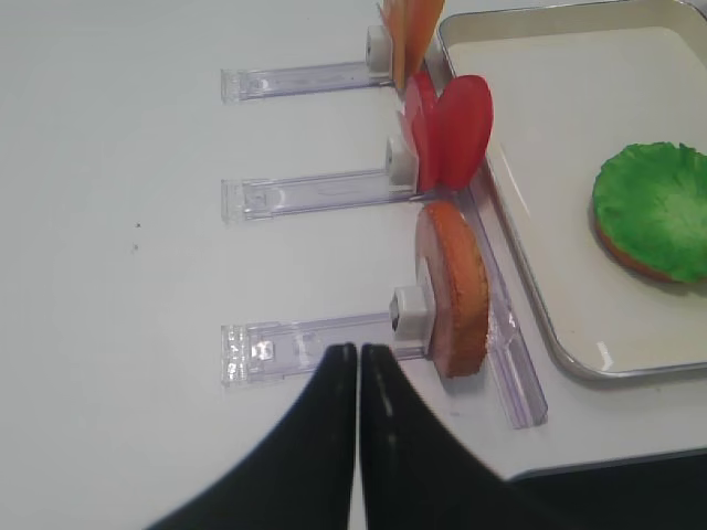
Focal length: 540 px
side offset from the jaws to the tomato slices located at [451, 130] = Right 6.9 cm
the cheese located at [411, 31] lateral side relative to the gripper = Right
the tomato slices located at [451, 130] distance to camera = 38.0 cm
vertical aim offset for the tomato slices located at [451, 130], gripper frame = Up 0.3 cm
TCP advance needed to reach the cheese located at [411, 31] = 36.2 cm
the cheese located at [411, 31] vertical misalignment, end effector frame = Up 6.7 cm
